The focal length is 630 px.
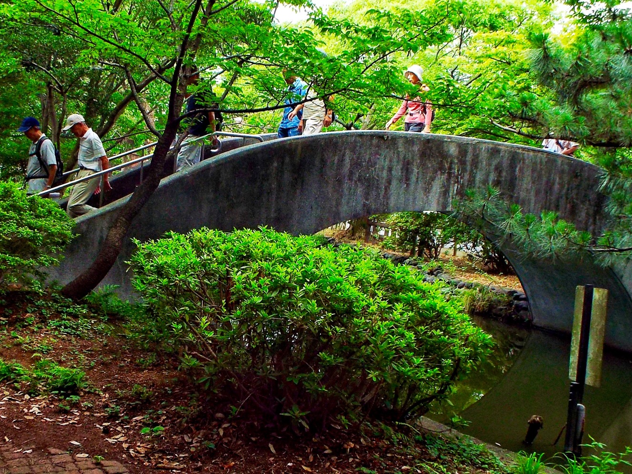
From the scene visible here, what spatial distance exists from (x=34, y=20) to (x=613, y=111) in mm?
6459

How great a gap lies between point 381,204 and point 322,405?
18.6ft

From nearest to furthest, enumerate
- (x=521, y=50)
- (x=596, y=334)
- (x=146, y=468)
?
1. (x=146, y=468)
2. (x=596, y=334)
3. (x=521, y=50)

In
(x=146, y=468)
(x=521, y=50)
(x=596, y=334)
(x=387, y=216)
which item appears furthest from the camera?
(x=387, y=216)

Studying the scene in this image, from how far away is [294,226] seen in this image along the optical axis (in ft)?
28.4

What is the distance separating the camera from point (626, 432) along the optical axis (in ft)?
27.9

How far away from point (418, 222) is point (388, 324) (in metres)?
16.2

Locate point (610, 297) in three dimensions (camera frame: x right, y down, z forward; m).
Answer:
(5.51, 1.13, 11.97)

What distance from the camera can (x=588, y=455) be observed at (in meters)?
7.07

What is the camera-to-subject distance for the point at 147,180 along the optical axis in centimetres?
648

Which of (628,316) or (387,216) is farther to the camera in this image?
(387,216)

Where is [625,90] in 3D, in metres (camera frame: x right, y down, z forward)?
(3.58, -1.69, 7.40)

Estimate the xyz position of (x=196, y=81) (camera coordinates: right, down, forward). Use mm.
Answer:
(-1292, -1690, 6847)

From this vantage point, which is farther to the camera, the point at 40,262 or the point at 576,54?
the point at 576,54

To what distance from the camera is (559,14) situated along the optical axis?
1654 centimetres

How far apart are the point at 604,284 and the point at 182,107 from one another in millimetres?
8734

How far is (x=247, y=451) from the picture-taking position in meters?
3.62

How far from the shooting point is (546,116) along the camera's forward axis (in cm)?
752

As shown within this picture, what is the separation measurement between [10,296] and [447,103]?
185 inches

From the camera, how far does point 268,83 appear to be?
6.16m

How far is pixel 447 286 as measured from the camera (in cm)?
482

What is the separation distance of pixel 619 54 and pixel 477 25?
9.59 meters

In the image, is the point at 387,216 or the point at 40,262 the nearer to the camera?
the point at 40,262
